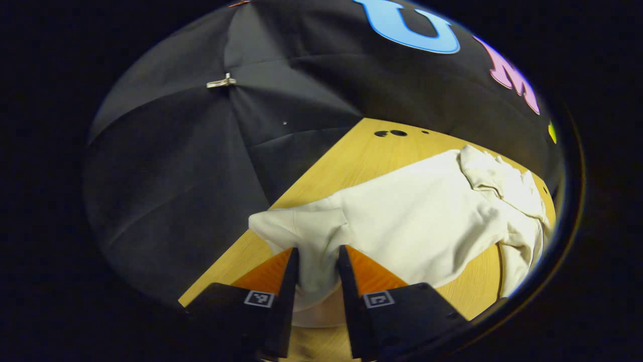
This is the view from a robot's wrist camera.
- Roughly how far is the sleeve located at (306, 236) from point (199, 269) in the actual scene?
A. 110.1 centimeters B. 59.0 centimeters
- B
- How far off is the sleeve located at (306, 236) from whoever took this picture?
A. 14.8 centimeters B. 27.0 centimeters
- A
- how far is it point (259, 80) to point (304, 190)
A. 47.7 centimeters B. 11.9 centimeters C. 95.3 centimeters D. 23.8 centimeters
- A
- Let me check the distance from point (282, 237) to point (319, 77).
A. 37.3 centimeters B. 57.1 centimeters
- B
